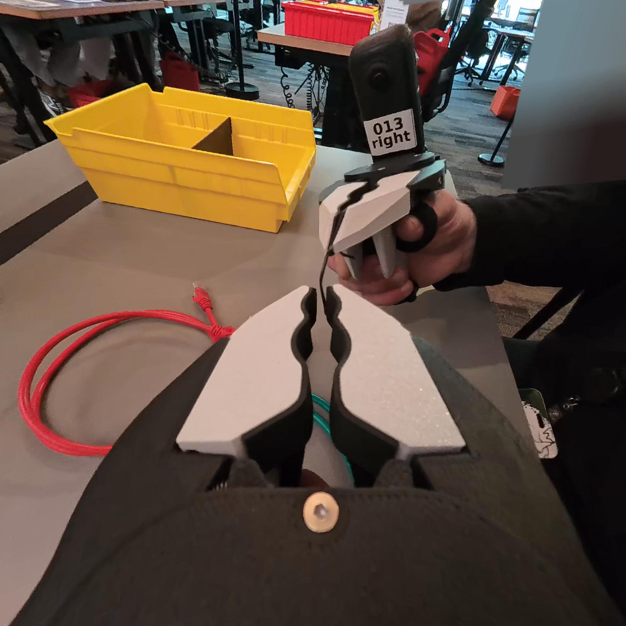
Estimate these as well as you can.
Depth reading at point (74, 83)?
A) 341.7 cm
B) 224.4 cm
Answer: B
the camera and point (327, 4) more than 300 cm apart?
A) No
B) Yes
Answer: A
Guess how far point (438, 434) is from the lens.
A) 6.4 cm
B) 3.1 cm
Answer: A
